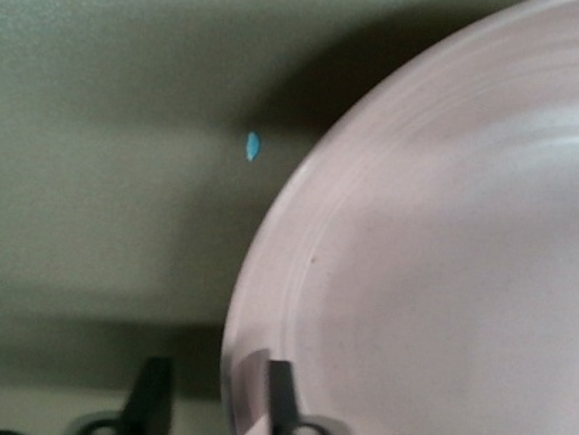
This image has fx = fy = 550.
In the real scene, the spot at 357,39 and the pink plate seen at 491,268 are separated by 8.0 centimeters, point to point.
From where the picture was taken, the pink plate seen at 491,268 is about 17.2 centimeters away.
In camera coordinates, the spot at 357,39 has a depth of 14.4 centimeters.
Between the spot at 233,260 and the spot at 558,410, the one that comes first in depth is the spot at 233,260.
